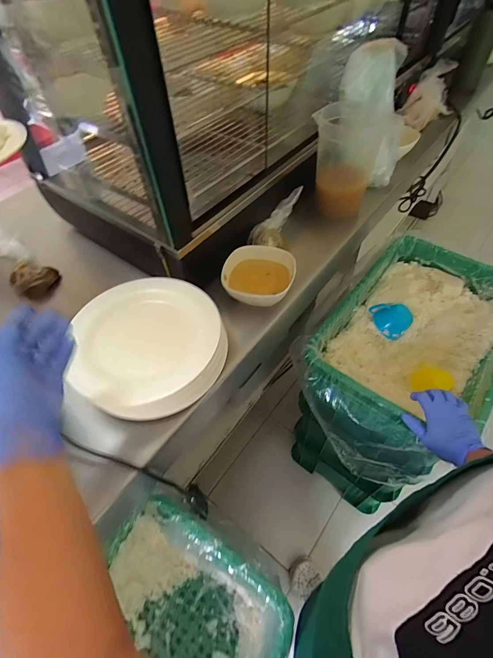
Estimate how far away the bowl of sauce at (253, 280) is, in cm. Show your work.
Edges: (220, 276), (295, 276)
True size ≈ 14.7 cm
Size in the image = 295 − 220 = 75 px
Focal length ≈ 340 px
Depth = focal length × true size ÷ size in the image = 340 × 14.7 ÷ 75 = 66.6 cm
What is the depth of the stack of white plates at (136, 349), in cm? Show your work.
Edges: (74, 349), (228, 349)
True size ≈ 25.6 cm
Size in the image = 228 − 74 = 154 px
Depth = focal length × true size ÷ size in the image = 340 × 25.6 ÷ 154 = 56.5 cm
